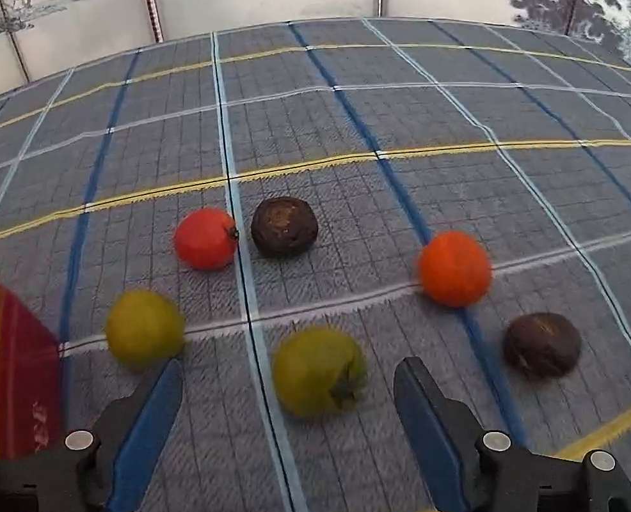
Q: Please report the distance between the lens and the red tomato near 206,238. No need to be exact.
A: 19 cm
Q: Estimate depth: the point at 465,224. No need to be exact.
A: 23 cm
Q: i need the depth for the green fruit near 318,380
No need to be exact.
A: 14 cm
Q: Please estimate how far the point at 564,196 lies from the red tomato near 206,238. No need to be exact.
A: 25 cm
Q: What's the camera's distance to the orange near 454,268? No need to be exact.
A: 17 cm
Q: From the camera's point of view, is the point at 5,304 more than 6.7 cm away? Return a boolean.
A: True
